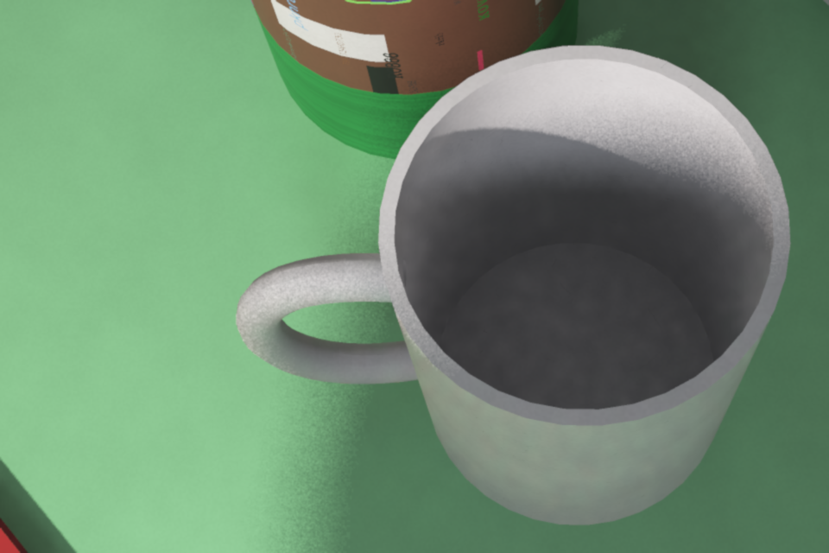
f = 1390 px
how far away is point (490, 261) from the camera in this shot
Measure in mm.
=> Maybe 361 millimeters.
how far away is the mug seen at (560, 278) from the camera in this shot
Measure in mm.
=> Maybe 364 millimeters.
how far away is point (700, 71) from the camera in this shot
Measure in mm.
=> Maybe 385 millimeters.
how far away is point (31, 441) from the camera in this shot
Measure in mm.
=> Maybe 367 millimeters.
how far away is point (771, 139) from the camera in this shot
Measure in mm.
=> Maybe 376 millimeters.
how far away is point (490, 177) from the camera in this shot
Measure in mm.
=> Maybe 314 millimeters.
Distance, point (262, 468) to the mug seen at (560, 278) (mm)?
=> About 92 millimeters, straight-line.
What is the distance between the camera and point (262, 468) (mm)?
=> Close to 358 millimeters.
